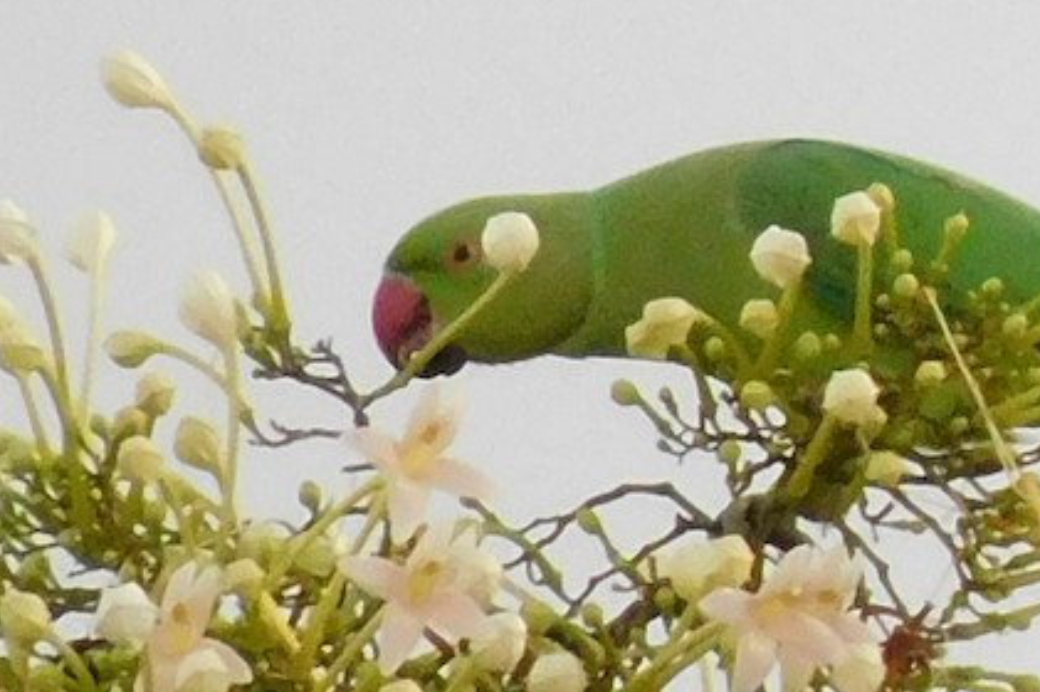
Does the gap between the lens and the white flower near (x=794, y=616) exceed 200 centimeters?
No.
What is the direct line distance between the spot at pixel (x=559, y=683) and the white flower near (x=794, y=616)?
6.5 centimeters.
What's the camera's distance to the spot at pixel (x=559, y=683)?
117.2 centimeters.
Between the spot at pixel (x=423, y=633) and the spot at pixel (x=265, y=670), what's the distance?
4.4 centimeters.
